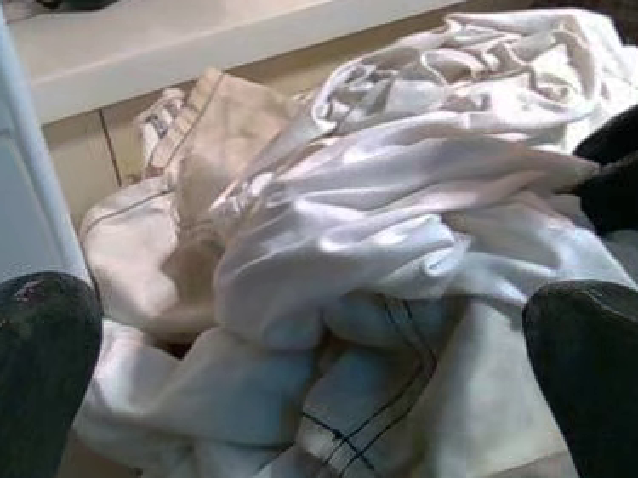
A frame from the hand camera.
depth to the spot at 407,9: 63.5 centimeters
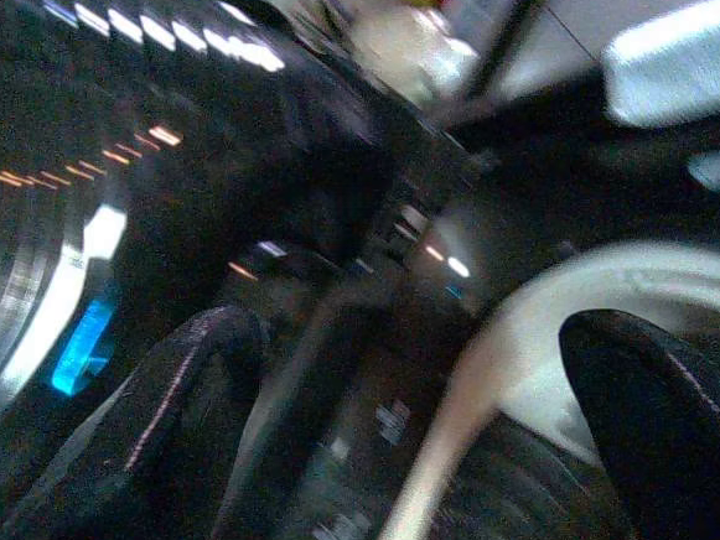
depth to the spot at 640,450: 7.6 centimeters
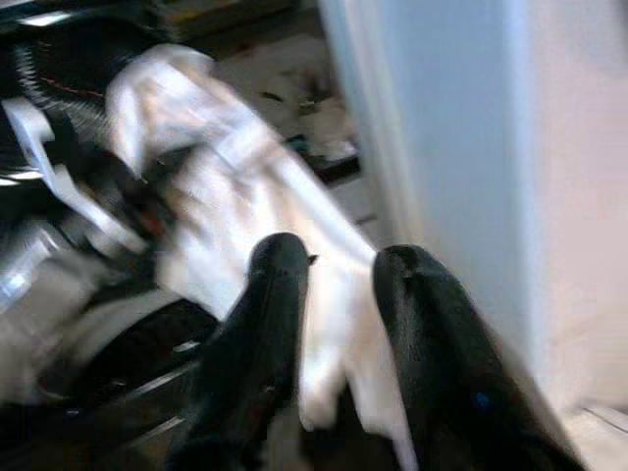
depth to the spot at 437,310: 6.9 centimeters
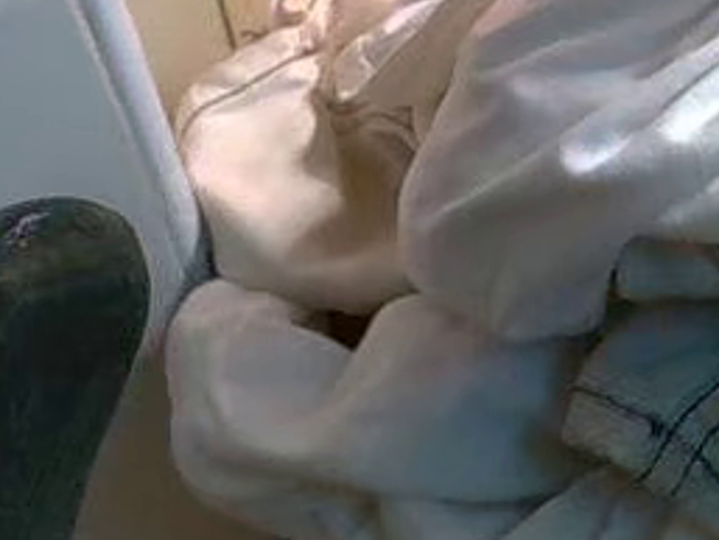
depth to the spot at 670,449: 22.7 centimeters
